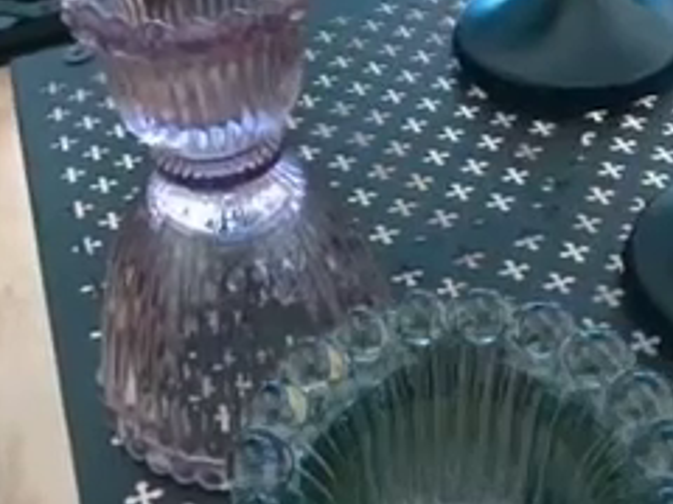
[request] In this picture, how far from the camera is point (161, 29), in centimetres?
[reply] about 13.4 cm
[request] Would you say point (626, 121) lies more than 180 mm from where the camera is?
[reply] yes
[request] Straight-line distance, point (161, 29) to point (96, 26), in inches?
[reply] about 0.4 in
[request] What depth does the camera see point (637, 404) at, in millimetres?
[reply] about 78 mm
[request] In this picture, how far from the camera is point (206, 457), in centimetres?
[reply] about 17.4 cm
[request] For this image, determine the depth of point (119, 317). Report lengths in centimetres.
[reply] about 18.1 cm
